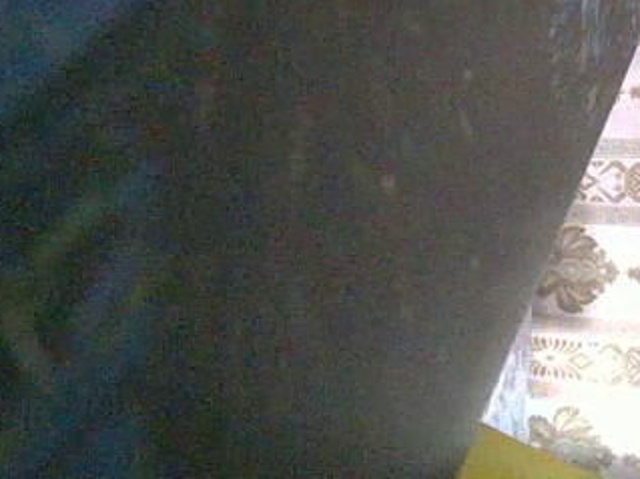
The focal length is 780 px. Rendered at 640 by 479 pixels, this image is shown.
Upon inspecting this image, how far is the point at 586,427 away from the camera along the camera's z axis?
0.62 metres

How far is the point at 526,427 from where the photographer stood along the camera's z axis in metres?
0.63

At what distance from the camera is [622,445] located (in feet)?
1.99

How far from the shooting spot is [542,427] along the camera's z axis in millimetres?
631
